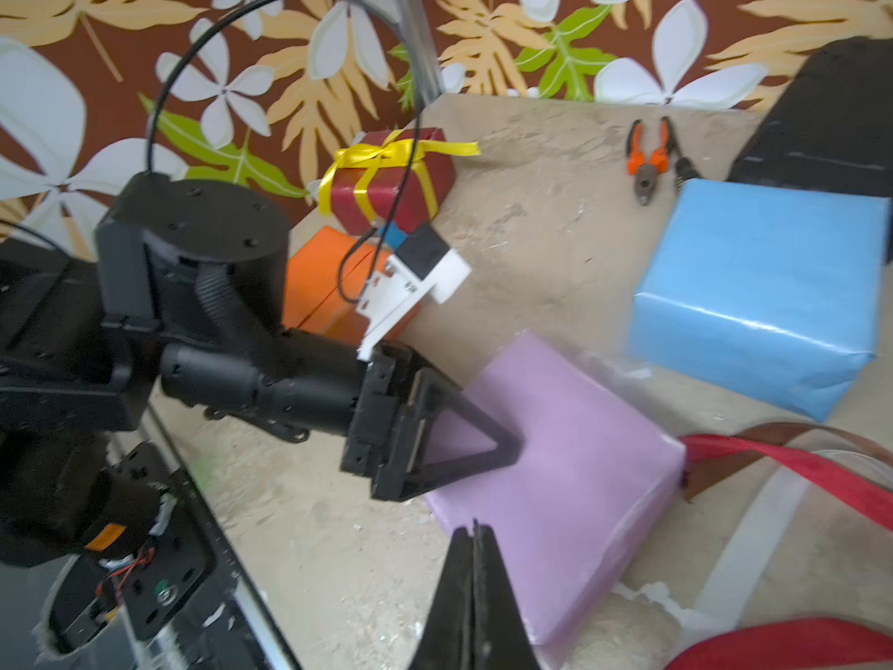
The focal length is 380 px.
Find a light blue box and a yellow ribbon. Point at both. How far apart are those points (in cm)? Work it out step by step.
Light blue box: at (757, 296), depth ~ 24.6 cm
Yellow ribbon: at (369, 157), depth ~ 50.9 cm
Difference in the image plane ~ 38.0 cm
Depth difference = 50.9 - 24.6 = 26.3 cm
Distance = sqrt(difference in the image plane**2 + depth difference**2) = sqrt(38.0**2 + 26.3**2) = 46.2 cm
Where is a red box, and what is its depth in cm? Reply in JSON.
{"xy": [355, 217], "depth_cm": 51.5}
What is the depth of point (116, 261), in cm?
15.9
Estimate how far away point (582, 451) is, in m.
0.222
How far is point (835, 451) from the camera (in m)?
0.253
